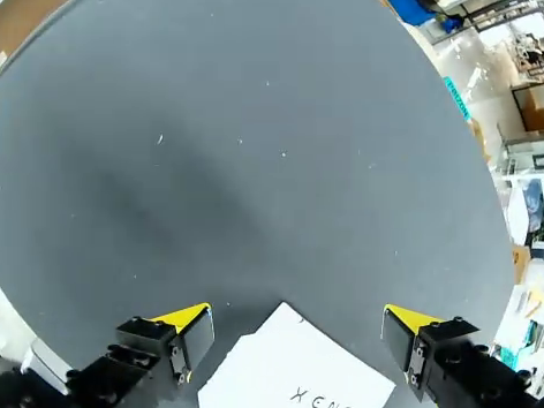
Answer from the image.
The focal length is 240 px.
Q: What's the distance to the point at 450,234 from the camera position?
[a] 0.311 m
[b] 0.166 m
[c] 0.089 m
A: [a]
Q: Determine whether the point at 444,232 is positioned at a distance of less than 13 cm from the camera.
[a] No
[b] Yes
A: [a]
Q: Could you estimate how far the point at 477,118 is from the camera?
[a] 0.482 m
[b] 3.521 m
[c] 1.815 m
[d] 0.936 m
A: [c]
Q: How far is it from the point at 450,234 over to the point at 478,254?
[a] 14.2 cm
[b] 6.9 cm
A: [a]
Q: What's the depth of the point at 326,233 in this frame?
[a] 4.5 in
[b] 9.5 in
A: [b]
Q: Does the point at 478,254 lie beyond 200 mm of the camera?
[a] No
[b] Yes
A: [b]
